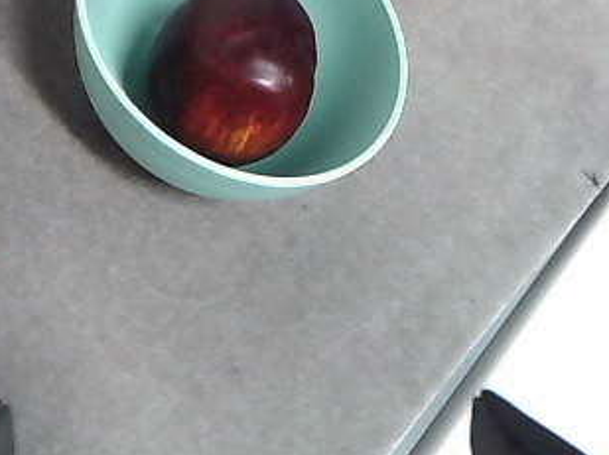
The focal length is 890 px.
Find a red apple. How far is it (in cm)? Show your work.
Pixel: (237, 52)
Edge pixels: (163, 31), (307, 104)
Size in the image = √((307 − 163)² + (104 − 31)²) = 161 px
Real size ≈ 5.5 cm
Distance from the camera = focal length × real size ÷ size in the image = 890 × 5.5 ÷ 161 = 30.4 cm
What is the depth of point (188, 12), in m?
0.305
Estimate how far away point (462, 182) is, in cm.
38.4
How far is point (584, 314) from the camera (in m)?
0.380
